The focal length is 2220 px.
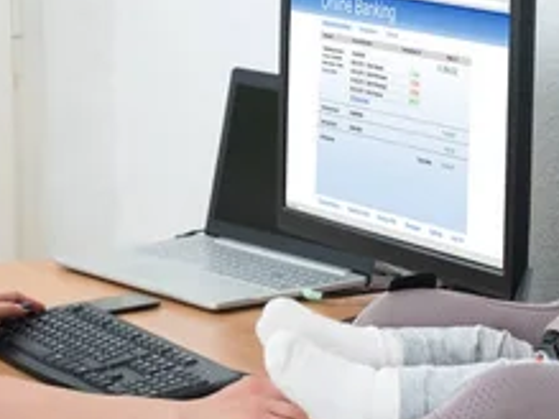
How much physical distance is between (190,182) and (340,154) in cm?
83

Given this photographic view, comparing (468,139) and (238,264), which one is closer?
(468,139)

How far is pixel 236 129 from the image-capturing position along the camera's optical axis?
2791 millimetres

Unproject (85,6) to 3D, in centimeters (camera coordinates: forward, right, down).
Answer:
(360, -31, -33)

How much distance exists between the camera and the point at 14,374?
2294mm

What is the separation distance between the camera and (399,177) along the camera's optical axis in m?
2.40

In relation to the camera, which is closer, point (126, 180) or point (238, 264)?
point (238, 264)

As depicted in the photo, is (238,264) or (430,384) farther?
(238,264)

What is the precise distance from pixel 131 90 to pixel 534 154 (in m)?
1.14

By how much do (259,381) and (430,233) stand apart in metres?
0.37

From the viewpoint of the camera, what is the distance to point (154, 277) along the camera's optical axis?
8.71ft

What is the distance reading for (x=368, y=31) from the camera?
94.9 inches

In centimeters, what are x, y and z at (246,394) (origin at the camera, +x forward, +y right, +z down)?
(204, -3, 17)

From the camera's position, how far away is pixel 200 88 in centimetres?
323

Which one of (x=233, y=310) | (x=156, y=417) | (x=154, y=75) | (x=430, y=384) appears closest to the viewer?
(x=430, y=384)

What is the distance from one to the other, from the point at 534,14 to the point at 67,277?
80 centimetres

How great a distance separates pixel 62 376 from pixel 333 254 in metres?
0.53

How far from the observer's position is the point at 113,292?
265 centimetres

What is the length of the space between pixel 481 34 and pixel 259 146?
0.58m

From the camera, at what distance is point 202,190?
324cm

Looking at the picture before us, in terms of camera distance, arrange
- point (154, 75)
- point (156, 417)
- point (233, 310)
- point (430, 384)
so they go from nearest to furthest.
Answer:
point (430, 384) < point (156, 417) < point (233, 310) < point (154, 75)

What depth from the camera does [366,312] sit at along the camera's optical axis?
6.31 ft

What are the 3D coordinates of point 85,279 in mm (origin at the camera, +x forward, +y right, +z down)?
(2729, -237, 86)
